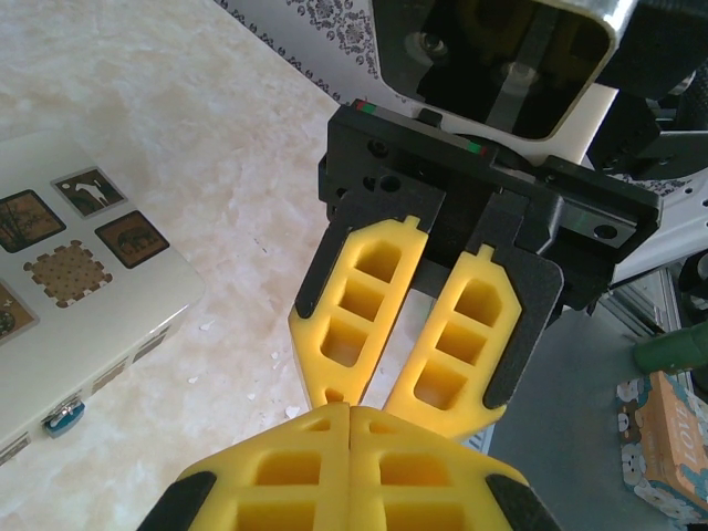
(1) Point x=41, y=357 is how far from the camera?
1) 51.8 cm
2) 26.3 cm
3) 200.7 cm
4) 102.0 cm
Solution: 2)
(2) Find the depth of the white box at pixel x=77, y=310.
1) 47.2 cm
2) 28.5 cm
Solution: 2)
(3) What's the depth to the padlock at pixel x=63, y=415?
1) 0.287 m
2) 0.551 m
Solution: 1)
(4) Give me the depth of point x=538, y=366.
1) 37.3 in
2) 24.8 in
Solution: 2)
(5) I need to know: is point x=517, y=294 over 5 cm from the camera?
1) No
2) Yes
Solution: 2)
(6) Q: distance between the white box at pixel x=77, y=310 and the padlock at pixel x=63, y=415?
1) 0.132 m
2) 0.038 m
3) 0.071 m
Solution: 3)
